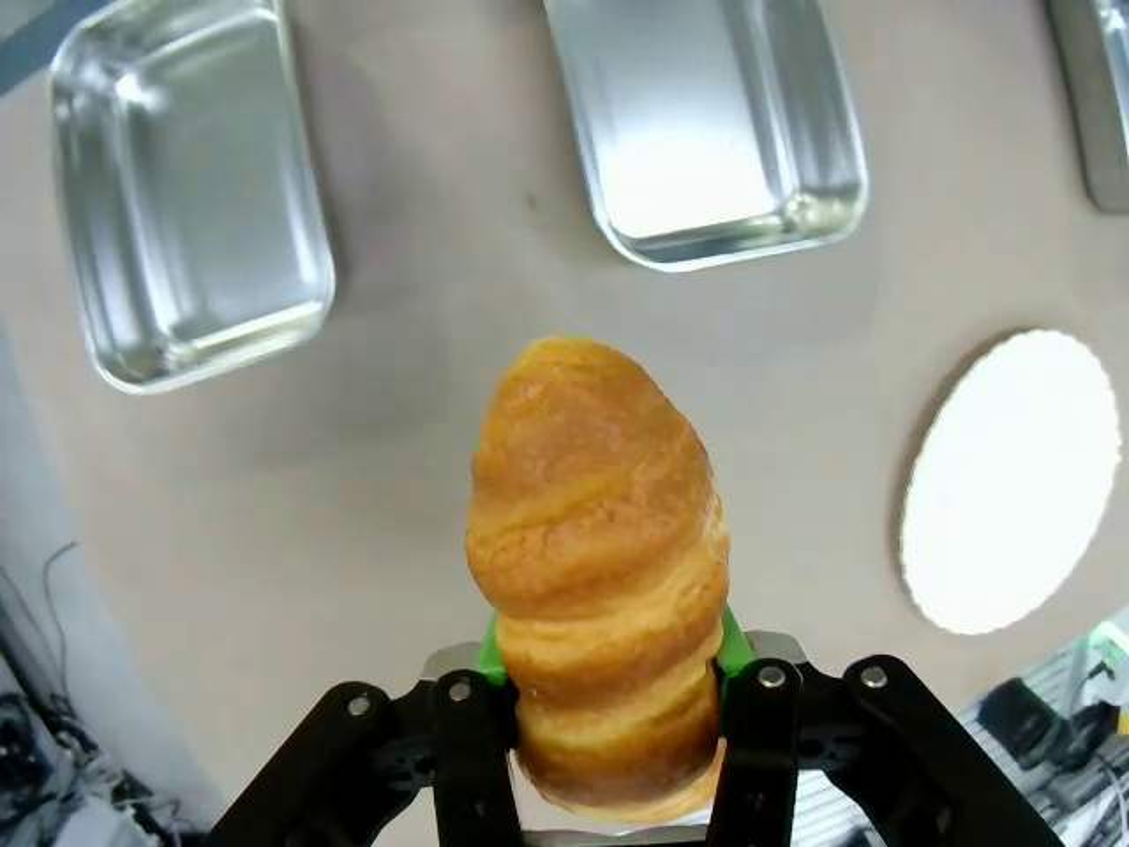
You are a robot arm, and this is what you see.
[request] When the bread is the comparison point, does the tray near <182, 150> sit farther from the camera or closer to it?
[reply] Farther.
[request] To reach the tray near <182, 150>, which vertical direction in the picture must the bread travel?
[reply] Up.
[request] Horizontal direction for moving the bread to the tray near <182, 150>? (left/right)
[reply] Left.
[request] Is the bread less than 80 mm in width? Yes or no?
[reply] Yes.
